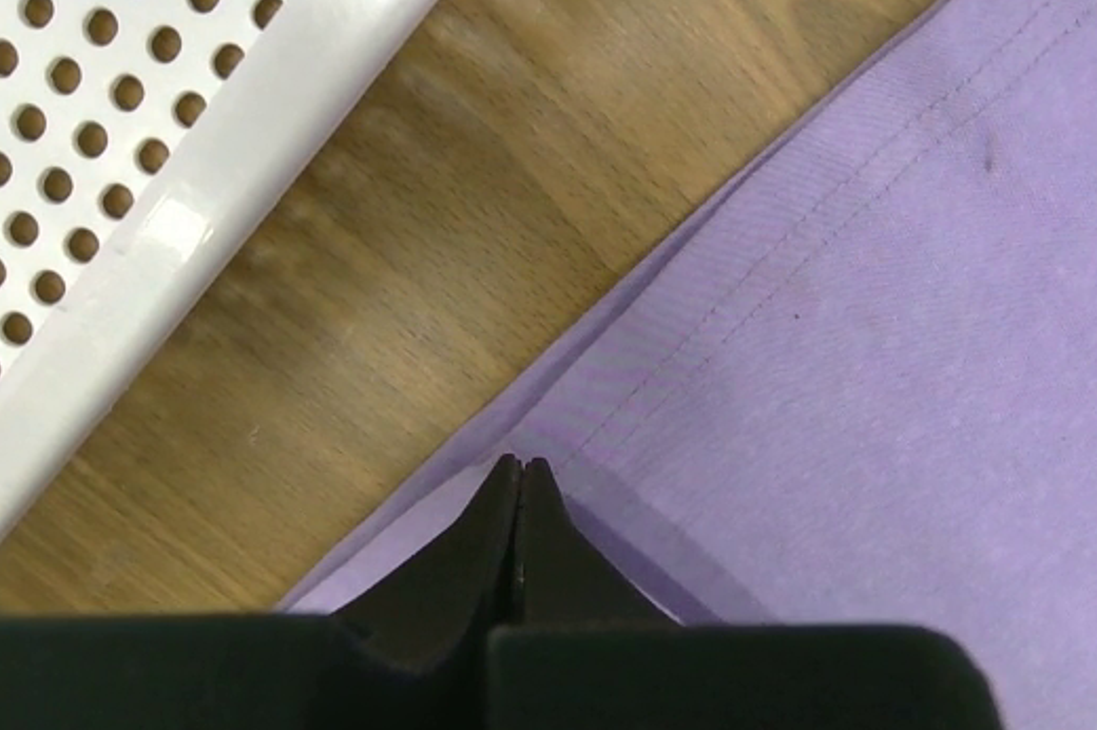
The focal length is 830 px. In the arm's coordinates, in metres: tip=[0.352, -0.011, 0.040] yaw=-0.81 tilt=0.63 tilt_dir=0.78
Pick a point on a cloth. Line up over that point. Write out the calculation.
Cloth: pixel (910, 385)
Going straight down, the gripper lands at: (527, 436)
Error right in the image ≈ 0.079 m
Error up in the image ≈ 0.012 m
Image right, in the arm's axes = (cos(yaw), sin(yaw)) = (cos(-0.81), sin(-0.81)) = (0.689, -0.724)
Image up, in the arm's axes = (-sin(yaw), cos(yaw)) = (0.724, 0.689)
Move = error right · image right + error up · image up = 0.079 · (0.689, -0.724) + 0.012 · (0.724, 0.689) = (0.063, -0.049) m
Target = tip + move = (0.352, -0.011) + (0.063, -0.049) = (0.415, -0.060) m
Length of the move = √(0.063² + (-0.049)²) = 0.080 m
Lined up already (within 0.02 m)? 0.080 ≥ 0.02, so no
